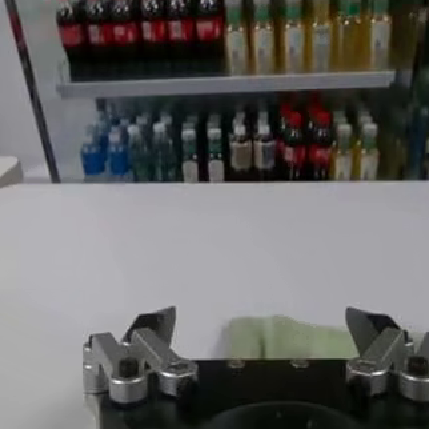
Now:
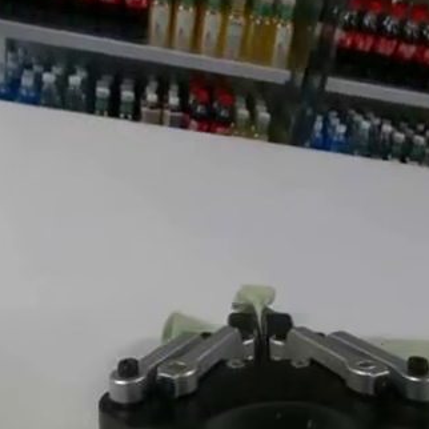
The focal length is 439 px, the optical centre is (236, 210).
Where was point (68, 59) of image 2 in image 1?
[153, 107]
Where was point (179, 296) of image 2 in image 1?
out of view
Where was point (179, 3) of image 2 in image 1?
[254, 23]
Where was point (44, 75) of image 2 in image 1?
[129, 128]
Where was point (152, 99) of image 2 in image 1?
[240, 132]
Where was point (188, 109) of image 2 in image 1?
[282, 136]
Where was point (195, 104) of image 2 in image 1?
[288, 129]
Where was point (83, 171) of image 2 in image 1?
[115, 277]
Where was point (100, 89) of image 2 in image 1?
[186, 132]
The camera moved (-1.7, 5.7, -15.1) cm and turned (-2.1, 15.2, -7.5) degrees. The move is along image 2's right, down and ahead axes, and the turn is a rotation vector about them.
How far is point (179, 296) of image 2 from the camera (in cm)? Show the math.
Match in image 1: out of view, so can't triangulate
Depth by eye ≈ 30.2 cm
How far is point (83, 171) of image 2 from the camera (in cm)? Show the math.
Match in image 1: (115, 277)
Lens distortion: small
Corrected for the turn = (115, 277) rotated by (2.1, -15.2, 7.5) degrees = (-31, 241)
Disparity in x = -31 − 83 = -114 px
Pixels from centre = -31 − 236 = -267 px
Depth = (focal length × move right − pixels from centre × move ahead) ÷ disparity = (439 × (-1.7) − (-267) × (-15.1)) ÷ (-114) = (-746.3 − 4031.7) ÷ (-114) = -4778 ÷ (-114) = 41.9 cm
